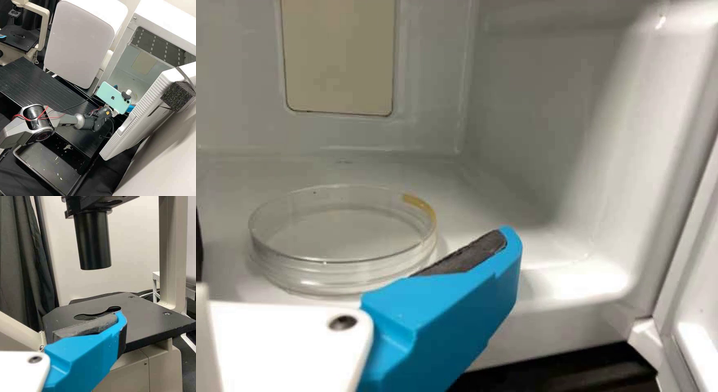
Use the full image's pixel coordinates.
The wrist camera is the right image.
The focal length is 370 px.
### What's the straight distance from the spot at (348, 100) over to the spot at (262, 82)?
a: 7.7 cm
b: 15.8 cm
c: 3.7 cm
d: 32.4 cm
a

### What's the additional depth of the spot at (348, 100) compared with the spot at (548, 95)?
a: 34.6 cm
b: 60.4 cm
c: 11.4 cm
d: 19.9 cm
c

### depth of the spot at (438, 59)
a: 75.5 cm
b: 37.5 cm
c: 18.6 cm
b

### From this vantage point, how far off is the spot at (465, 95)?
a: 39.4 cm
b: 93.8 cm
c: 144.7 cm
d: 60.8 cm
a

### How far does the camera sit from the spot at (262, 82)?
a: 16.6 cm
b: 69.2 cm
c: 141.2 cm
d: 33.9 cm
d

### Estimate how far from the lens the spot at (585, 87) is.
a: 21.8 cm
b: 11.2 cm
a

